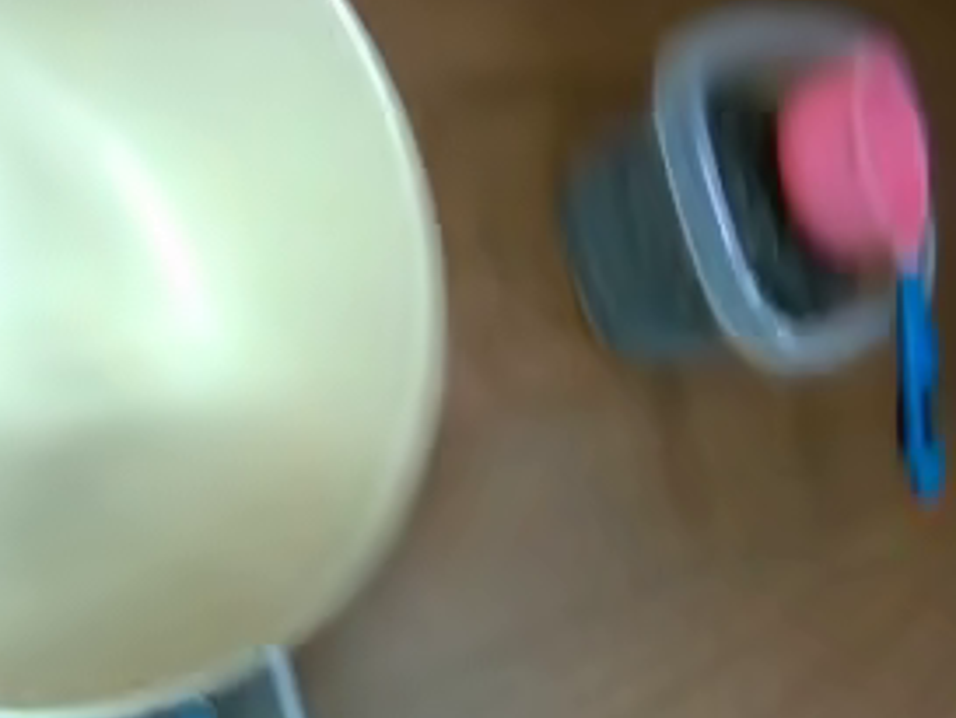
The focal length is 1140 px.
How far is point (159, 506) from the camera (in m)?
0.241
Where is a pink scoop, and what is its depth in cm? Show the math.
Pixel: (856, 131)
Endpoints: (846, 56), (860, 265)
Apparent span = √((860 - 846)² + (265 - 56)²) = 209 px
Physical span ≈ 7.6 cm
Distance = focal length · physical span / apparent span = 1140 · 7.6 / 209 = 41.5 cm
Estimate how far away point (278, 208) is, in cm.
24.0
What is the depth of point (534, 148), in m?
0.422
